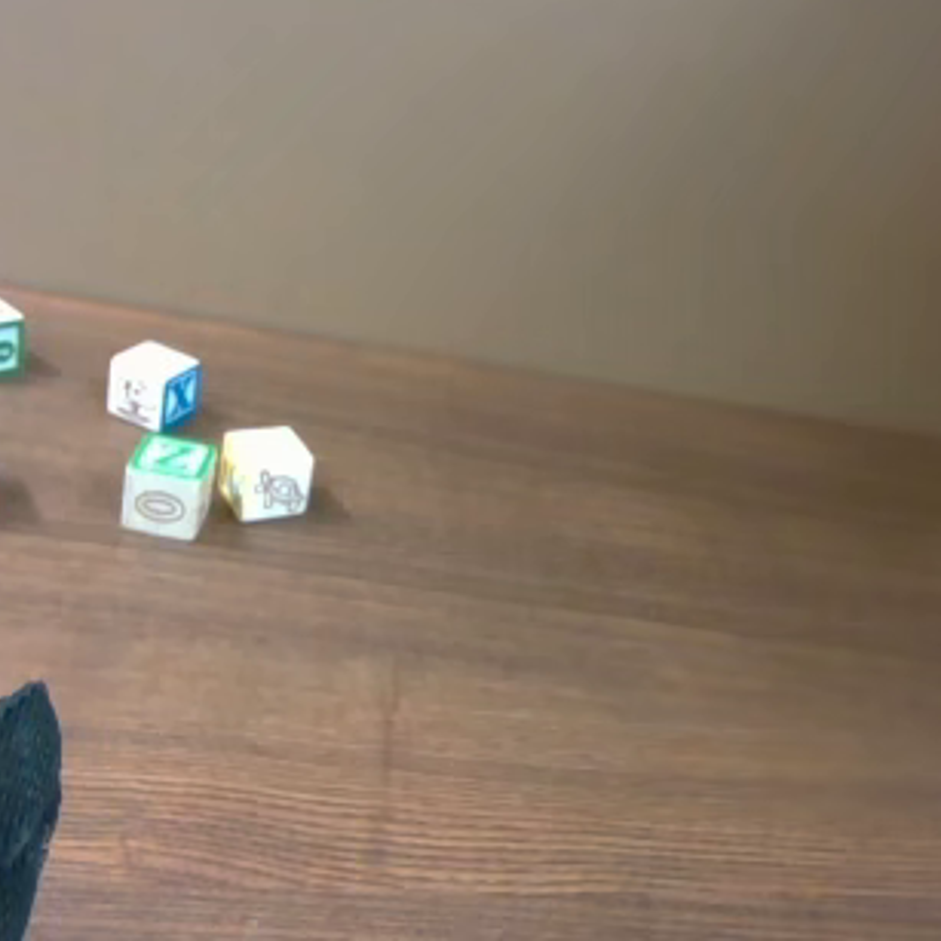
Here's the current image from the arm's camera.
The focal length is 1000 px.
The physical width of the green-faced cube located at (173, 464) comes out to 3.3 cm.
